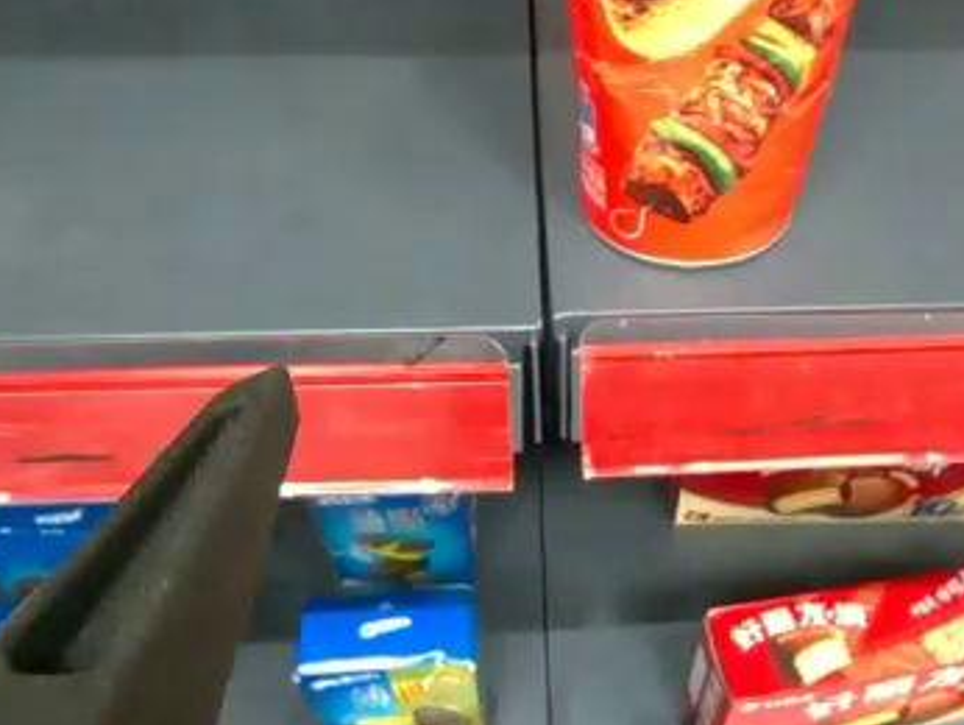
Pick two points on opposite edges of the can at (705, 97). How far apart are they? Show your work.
True size: about 6.7 cm
Opposite edges: (578, 97), (828, 97)
Size in pixels = 828 - 578 = 250 px
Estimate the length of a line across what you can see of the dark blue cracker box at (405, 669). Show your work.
True size: about 9.5 cm
Opposite edges: (296, 678), (474, 664)
Size in pixels = sqrt((474 - 296)^2 + (678 - 664)^2) = 179 px
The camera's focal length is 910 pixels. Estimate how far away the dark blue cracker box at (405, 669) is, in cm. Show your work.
Depth = focal length * true size / size in pixels = 910 * 9.5 / 179 = 48.3 cm
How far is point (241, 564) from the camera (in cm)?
10.3
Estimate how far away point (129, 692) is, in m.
0.076
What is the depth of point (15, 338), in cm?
25.5
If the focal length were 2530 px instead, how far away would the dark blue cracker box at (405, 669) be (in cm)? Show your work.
Depth = focal length * true size / size in pixels = 2530 * 9.5 / 179 = 134.3 cm
